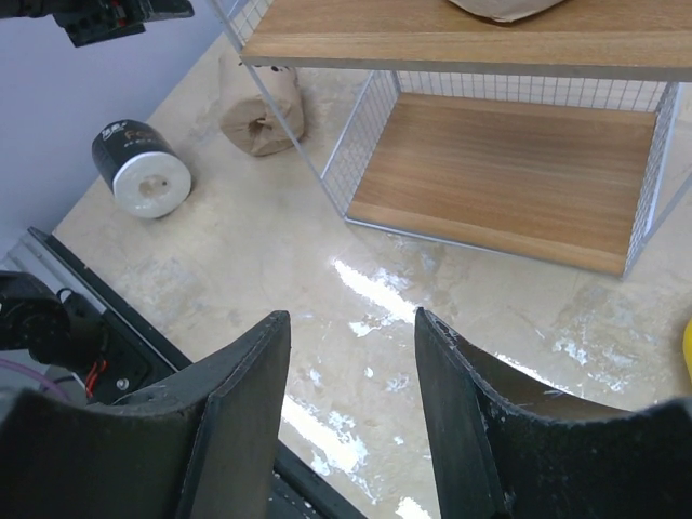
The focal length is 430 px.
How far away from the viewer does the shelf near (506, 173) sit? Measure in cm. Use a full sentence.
The shelf near (506, 173) appears at a camera distance of 46.0 cm.
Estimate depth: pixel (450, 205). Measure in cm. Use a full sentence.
The distance between the lens and pixel (450, 205) is 46.4 cm.
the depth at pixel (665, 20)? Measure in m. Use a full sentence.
The depth of pixel (665, 20) is 0.195 m.
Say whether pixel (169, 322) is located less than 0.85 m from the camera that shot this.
Yep.
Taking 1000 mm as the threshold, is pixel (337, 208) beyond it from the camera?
Nope.
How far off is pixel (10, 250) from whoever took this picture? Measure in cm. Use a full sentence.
From the viewpoint of this photo, pixel (10, 250) is 68.7 cm away.
